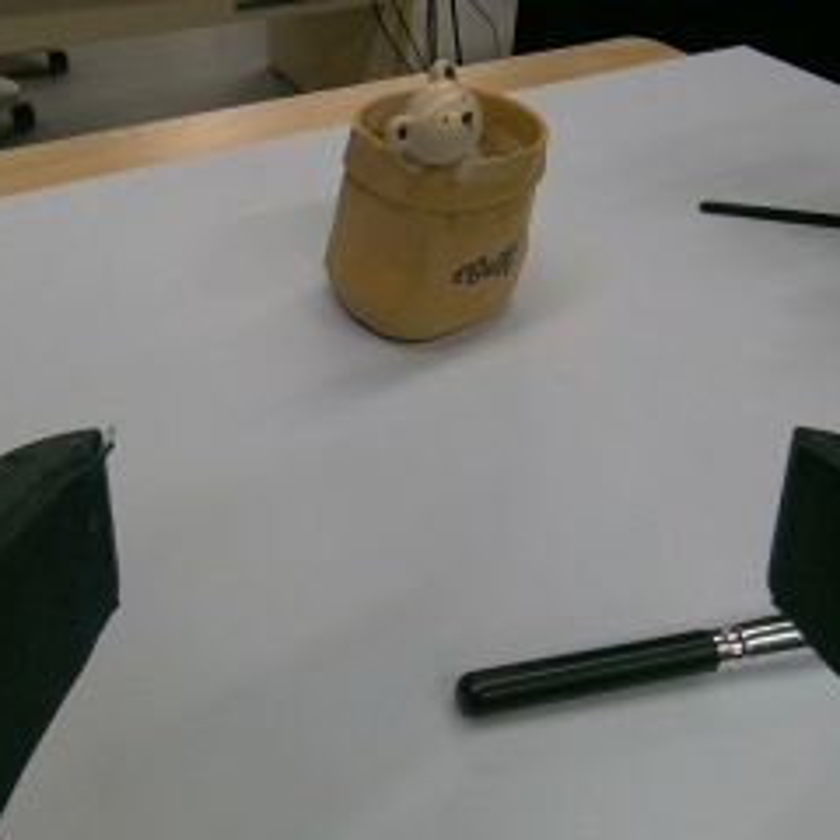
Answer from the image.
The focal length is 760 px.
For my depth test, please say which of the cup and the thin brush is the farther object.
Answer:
As for the cup and the thin brush, the farther away is the thin brush.
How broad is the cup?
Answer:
The true width of the cup is 7.3 centimetres.
